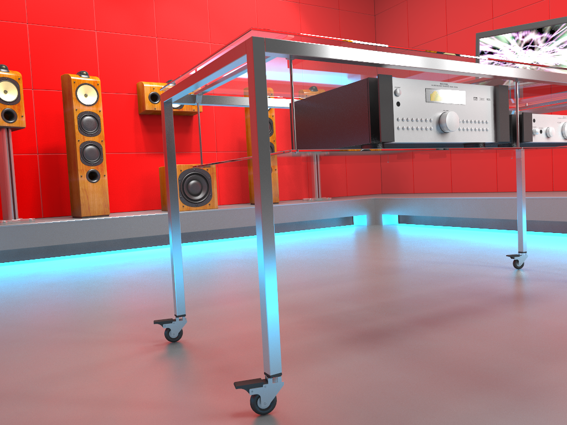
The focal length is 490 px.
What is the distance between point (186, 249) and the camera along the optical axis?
343 cm

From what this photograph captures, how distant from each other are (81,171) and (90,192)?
157 mm

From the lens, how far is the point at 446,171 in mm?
4789

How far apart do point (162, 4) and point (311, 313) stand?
12.0 ft

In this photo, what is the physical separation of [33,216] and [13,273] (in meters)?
1.23

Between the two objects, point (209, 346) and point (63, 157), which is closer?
point (209, 346)

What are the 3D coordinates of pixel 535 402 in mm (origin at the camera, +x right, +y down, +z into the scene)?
(456, 344, 890)

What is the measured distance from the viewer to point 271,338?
2.89ft

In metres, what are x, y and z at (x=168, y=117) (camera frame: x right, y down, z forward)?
(-0.31, -0.25, 1.31)

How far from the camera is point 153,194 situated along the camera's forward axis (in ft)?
14.1

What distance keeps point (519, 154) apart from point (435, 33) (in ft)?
11.8

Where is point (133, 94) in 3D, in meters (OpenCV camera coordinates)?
(-1.28, -1.01, 4.19)

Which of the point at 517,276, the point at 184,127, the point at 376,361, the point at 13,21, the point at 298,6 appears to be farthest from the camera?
the point at 298,6

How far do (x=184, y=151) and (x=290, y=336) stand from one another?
3334 mm

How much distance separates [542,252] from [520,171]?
676mm

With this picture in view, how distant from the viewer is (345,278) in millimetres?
2107

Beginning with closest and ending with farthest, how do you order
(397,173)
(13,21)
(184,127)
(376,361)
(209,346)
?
(376,361) < (209,346) < (13,21) < (184,127) < (397,173)

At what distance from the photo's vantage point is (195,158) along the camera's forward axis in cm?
448

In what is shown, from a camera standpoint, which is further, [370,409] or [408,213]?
[408,213]

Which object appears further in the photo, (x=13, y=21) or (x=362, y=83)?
(x=13, y=21)

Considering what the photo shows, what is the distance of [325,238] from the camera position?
367 cm

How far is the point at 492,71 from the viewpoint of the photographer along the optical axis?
3.83 ft

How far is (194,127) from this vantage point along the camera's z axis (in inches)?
176
